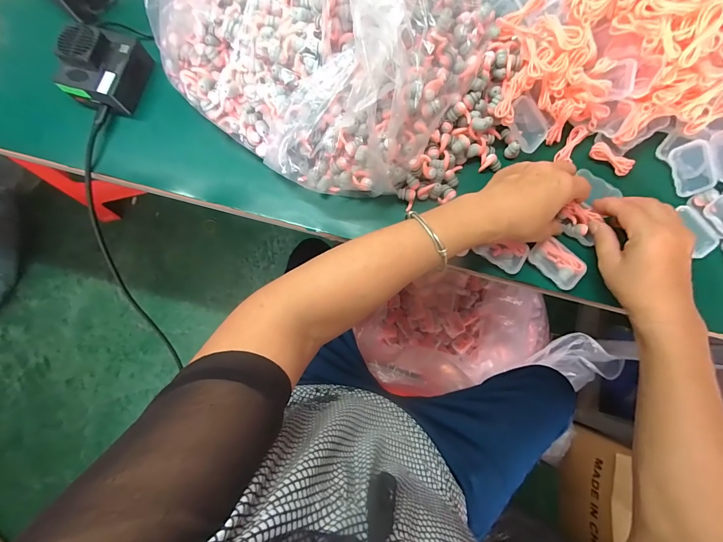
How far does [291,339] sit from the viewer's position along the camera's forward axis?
225 mm

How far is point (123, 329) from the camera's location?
1.01 m

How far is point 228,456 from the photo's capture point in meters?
0.17

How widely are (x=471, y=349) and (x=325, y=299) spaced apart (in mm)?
672

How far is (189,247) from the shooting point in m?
1.04

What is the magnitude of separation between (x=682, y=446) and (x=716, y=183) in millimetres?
293

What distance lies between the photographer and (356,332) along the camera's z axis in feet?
2.14

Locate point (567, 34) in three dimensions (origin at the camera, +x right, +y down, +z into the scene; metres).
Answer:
(0.204, -0.234, 0.317)

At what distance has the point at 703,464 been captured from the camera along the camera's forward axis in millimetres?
250

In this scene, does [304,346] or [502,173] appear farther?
[502,173]

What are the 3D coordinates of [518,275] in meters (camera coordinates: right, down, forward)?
(0.168, 0.005, 0.343)

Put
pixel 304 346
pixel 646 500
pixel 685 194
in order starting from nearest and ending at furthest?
1. pixel 304 346
2. pixel 646 500
3. pixel 685 194

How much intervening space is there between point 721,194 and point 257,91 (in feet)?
1.66

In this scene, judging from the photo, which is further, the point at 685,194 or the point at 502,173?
the point at 685,194

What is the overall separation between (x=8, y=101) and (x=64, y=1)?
137mm

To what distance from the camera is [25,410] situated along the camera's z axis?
1057mm

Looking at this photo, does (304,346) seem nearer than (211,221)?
Yes

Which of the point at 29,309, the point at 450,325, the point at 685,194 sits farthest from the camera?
the point at 29,309

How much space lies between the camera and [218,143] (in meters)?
0.36

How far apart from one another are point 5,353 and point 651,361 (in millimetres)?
1603

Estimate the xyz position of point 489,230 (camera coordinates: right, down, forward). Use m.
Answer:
(0.110, -0.035, 0.275)

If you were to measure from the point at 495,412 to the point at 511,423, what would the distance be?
2.7 centimetres

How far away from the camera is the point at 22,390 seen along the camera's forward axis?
1035mm
